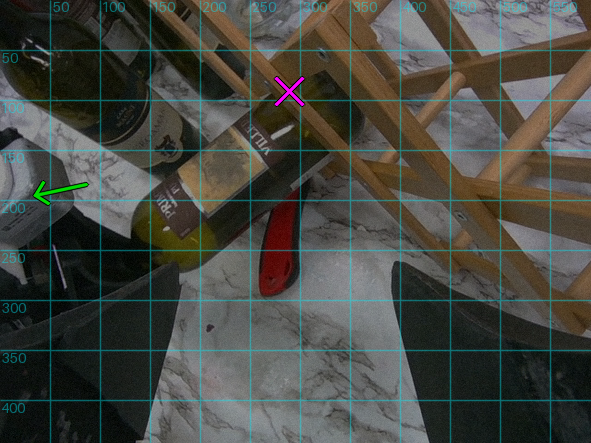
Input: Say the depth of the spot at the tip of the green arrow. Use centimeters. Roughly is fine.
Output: approximately 17cm
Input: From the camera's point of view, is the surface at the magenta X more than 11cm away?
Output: yes
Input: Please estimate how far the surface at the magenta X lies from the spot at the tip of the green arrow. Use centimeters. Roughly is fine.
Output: approximately 16cm
